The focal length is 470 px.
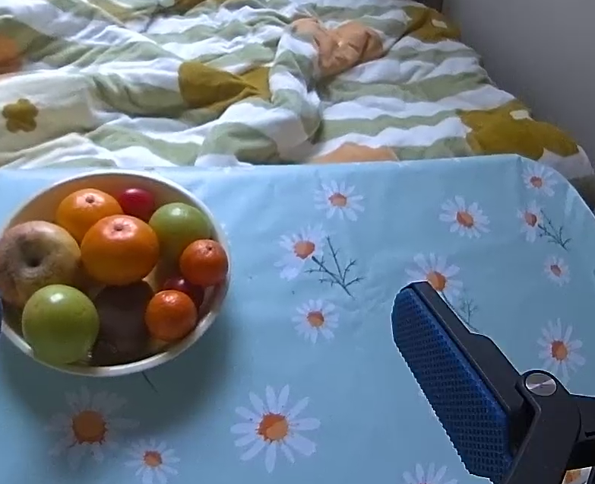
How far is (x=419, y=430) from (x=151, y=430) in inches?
8.03

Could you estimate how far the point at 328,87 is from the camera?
3.131 feet

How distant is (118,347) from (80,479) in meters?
0.10

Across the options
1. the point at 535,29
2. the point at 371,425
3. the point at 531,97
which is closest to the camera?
the point at 371,425

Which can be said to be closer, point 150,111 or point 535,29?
point 150,111

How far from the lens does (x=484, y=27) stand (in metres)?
1.24

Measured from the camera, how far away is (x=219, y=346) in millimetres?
365

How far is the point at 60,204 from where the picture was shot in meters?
0.35

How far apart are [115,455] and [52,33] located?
0.86m

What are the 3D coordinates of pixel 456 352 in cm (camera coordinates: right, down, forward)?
(3.4, 2.4, 9.4)

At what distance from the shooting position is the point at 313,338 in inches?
15.13

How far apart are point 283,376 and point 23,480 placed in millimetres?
209

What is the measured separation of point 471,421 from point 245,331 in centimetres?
30.2

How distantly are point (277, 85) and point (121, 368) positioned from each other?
627 mm

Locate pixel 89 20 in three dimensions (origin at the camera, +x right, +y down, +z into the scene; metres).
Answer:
(-0.442, -0.473, 0.856)

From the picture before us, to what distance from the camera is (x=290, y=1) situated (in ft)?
3.78

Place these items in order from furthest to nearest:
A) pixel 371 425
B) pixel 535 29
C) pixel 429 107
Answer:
pixel 535 29, pixel 429 107, pixel 371 425

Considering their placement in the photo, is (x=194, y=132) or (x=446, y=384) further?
(x=194, y=132)

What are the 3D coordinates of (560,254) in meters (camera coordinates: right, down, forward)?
(0.311, 0.030, 0.490)

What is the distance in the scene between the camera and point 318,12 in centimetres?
114.9

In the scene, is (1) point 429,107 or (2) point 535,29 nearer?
(1) point 429,107

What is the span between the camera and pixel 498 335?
16.29 inches

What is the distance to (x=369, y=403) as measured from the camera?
1.171 ft
